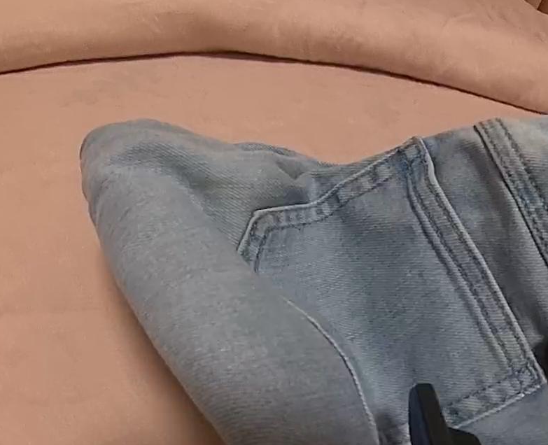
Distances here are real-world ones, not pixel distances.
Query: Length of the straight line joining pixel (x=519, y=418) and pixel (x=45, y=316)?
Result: ~0.214 m.
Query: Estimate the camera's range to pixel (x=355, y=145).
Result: ~0.328 m.
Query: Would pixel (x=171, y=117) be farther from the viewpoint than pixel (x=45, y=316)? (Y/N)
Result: Y.
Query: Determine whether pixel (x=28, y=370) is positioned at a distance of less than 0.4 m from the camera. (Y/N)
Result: Y.
